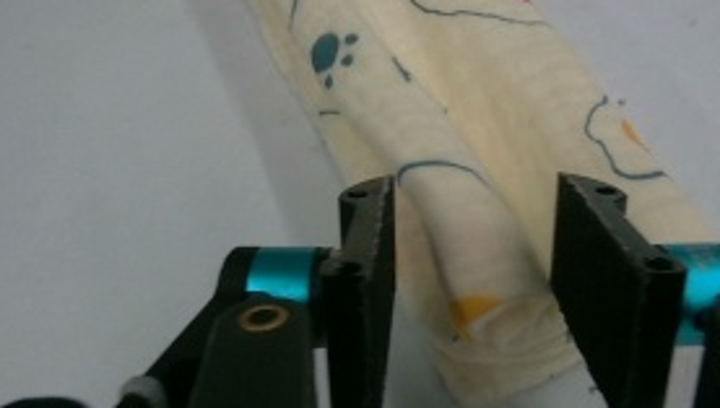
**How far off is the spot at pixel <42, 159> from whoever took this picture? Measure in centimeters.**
approx. 18.0 centimeters

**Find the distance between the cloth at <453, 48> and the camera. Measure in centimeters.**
approx. 15.3 centimeters

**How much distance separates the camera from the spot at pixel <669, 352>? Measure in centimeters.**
approx. 6.5 centimeters

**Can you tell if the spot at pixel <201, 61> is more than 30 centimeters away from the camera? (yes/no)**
no

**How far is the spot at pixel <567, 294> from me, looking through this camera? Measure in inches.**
approx. 3.3 inches

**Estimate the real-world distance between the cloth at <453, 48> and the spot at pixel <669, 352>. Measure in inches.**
approx. 4.3 inches

